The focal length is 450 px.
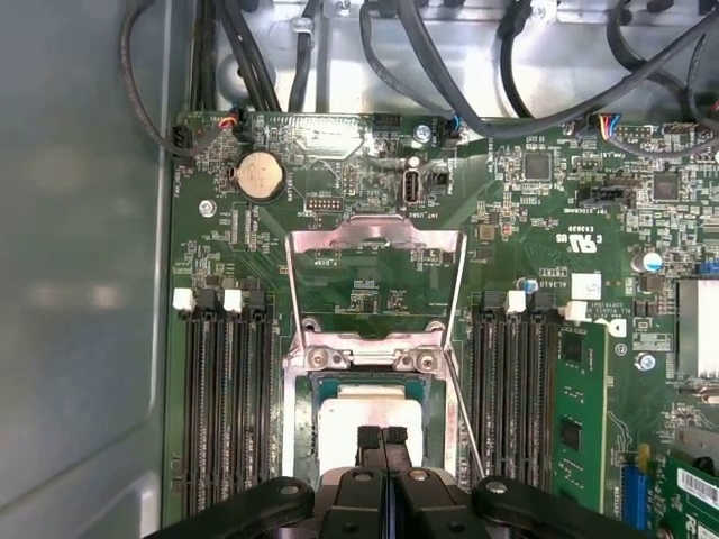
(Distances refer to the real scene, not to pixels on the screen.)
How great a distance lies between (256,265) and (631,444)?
18.3 centimetres

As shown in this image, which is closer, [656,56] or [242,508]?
[242,508]

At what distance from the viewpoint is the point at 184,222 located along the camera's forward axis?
0.20 meters

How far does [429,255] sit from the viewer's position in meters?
0.20

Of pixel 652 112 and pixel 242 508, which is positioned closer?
pixel 242 508

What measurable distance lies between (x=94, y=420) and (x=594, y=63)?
261 millimetres

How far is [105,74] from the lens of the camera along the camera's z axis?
0.487 feet

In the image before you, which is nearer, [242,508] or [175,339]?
[242,508]

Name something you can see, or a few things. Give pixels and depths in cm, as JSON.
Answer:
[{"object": "cpu cover", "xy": [375, 235], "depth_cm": 18.6}]

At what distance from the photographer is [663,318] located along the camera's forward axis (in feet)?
0.64

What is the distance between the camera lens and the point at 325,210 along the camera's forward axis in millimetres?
197

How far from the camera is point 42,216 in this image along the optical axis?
0.395ft

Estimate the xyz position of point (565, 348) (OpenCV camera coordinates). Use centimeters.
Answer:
(8.5, 3.0, 18.1)

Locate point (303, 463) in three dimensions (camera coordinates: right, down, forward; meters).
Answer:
(-0.023, 0.082, 0.192)

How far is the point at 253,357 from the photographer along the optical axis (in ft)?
0.64

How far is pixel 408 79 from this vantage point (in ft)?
0.70

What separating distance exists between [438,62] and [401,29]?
7.9 cm

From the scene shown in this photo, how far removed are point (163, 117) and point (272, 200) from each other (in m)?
0.06
